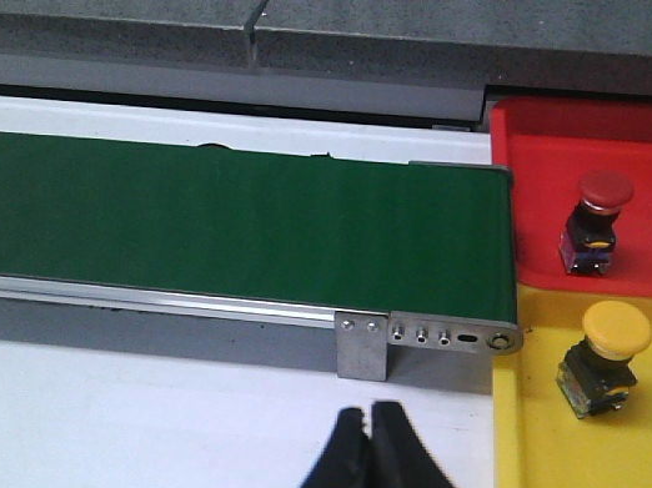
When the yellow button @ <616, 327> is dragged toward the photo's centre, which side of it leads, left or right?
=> Left
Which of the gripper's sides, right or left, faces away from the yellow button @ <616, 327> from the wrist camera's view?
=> Left
